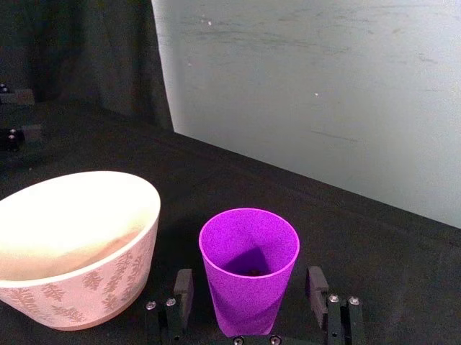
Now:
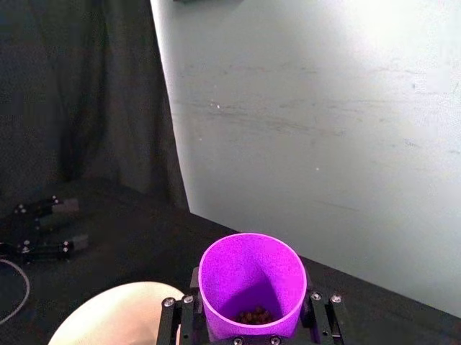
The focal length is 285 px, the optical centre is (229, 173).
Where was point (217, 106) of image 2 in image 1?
[209, 23]
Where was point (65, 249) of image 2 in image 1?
[11, 137]
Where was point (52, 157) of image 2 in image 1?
[18, 71]
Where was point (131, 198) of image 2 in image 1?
[109, 117]
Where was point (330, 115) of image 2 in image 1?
[337, 27]
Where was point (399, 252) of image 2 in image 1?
[395, 185]
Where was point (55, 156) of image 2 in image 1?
[22, 71]
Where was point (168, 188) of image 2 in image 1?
[153, 118]
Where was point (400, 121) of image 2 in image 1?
[417, 31]
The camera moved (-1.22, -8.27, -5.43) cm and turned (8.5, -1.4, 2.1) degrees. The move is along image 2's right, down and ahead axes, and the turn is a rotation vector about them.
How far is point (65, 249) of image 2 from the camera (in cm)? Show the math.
In image 1: (11, 137)
Lens distortion: small
Corrected for the turn = (11, 137) rotated by (-8.5, 1.4, -2.1) degrees = (23, 187)
Shift in y = 187 − 249 = -62 px
Pixels from centre = 187 − 173 = 14 px
Depth = (focal length × move down − pixels from centre × move ahead) ÷ shift = (285 × (-8.27) − 14 × (-5.43)) ÷ (-62) = (-2356.95 − (-76.02)) ÷ (-62) = -2280.93 ÷ (-62) = 36.8 cm
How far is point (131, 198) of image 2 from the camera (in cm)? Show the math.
In image 1: (109, 117)
Lens distortion: small
Corrected for the turn = (109, 117) rotated by (-8.5, 1.4, -2.1) degrees = (118, 164)
Shift in y = 164 − 198 = -34 px
Pixels from centre = 164 − 173 = -9 px
Depth = (focal length × move down − pixels from centre × move ahead) ÷ shift = (285 × (-8.27) − (-9) × (-5.43)) ÷ (-34) = (-2356.95 − 48.87) ÷ (-34) = -2405.82 ÷ (-34) = 70.8 cm
